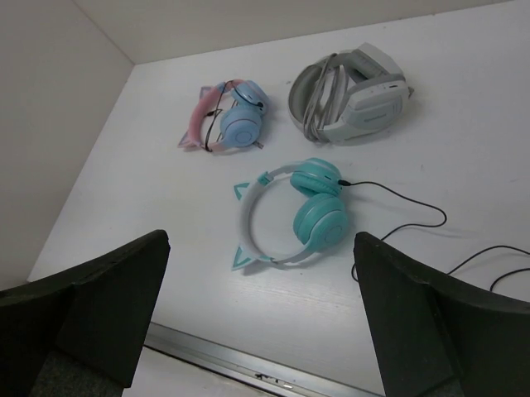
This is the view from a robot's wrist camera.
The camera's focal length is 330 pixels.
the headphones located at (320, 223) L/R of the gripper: Right
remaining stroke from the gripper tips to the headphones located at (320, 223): 20 cm
